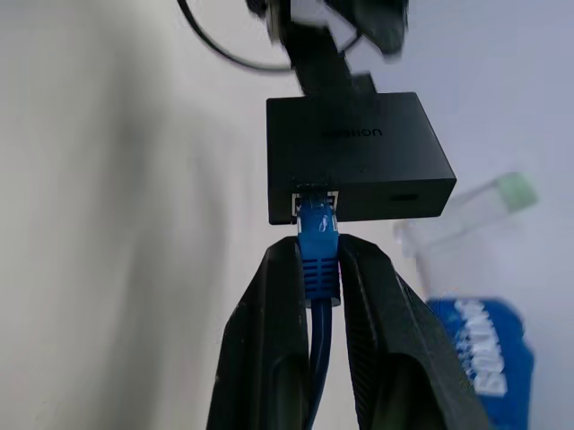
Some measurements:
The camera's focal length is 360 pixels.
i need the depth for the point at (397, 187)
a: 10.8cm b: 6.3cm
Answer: a
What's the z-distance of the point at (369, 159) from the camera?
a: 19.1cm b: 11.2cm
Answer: b
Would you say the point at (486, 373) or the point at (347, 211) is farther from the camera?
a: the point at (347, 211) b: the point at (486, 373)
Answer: b
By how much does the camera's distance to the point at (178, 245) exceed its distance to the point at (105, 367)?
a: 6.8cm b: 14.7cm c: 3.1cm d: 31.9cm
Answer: a
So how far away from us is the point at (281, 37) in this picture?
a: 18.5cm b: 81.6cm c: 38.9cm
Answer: a
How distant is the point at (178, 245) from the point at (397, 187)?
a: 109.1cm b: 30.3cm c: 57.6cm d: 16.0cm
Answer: d
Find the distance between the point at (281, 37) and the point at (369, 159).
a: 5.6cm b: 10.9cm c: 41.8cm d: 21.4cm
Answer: b
